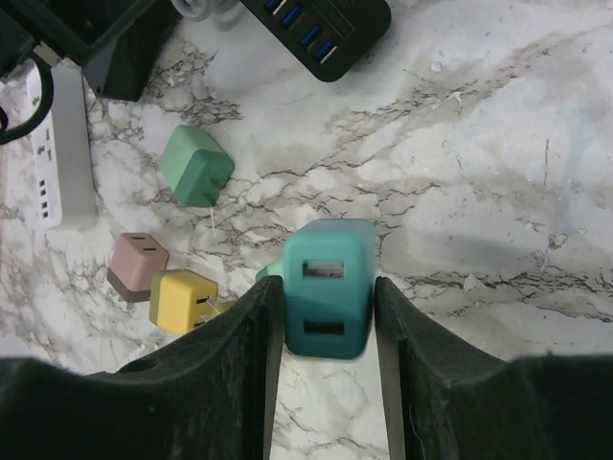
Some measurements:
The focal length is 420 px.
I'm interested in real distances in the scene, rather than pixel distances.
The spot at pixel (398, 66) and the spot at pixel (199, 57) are 7 inches apart.
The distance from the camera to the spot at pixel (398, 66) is 9 inches.
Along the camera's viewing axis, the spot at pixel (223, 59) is 12 inches out.
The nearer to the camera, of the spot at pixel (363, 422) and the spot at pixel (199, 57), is the spot at pixel (363, 422).
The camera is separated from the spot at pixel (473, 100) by 8 inches.
